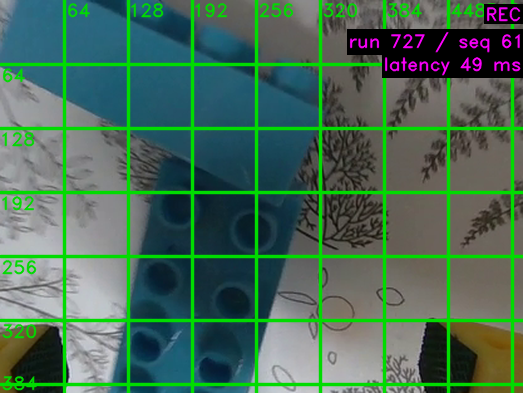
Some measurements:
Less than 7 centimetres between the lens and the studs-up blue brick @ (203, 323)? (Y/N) N
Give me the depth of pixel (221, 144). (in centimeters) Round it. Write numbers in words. Nine centimetres
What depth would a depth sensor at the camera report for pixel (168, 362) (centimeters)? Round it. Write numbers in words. Eleven centimetres
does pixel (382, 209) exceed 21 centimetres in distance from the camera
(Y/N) N
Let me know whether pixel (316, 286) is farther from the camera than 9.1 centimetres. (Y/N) Y
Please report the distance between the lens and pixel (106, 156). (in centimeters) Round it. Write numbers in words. Twelve centimetres
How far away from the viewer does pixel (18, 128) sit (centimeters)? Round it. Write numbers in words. Thirteen centimetres
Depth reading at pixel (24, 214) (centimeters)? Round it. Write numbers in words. Thirteen centimetres
